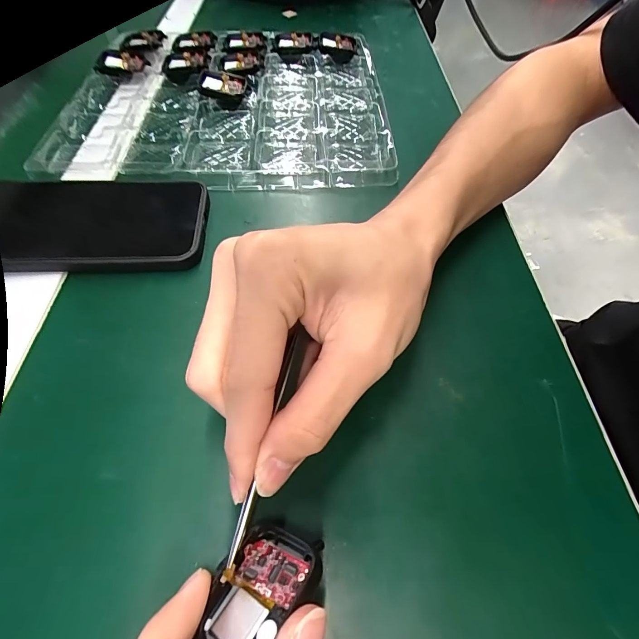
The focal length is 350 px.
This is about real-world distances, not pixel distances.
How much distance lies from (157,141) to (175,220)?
0.120 metres

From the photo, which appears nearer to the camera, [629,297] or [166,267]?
[166,267]

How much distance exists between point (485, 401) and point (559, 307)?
1142 millimetres

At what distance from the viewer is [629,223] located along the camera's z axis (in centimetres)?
129.4

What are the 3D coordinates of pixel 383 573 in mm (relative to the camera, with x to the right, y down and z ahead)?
(26, 102, 142)

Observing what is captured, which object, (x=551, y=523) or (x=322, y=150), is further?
(x=322, y=150)

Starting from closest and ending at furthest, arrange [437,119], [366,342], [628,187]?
1. [366,342]
2. [437,119]
3. [628,187]

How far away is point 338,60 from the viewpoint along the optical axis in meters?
0.386

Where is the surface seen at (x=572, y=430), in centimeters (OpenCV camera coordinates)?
(12.6, 5.6, 17.6)

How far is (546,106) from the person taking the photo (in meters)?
0.247

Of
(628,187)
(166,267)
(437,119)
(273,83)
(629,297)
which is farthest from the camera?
(628,187)

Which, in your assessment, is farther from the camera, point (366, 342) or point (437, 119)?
point (437, 119)

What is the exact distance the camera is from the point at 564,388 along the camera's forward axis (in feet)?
0.615

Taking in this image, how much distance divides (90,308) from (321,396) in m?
0.159

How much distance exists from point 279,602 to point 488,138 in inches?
10.26

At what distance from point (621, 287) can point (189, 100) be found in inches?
53.78

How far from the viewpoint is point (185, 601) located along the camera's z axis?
11.7 centimetres

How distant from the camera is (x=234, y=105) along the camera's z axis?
12.84 inches

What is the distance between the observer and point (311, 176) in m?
0.280

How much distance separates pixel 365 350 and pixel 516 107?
8.78 inches

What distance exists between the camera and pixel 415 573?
0.465ft

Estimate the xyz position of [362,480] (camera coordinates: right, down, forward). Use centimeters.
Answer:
(2.0, 7.5, 16.3)

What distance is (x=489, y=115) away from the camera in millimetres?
233
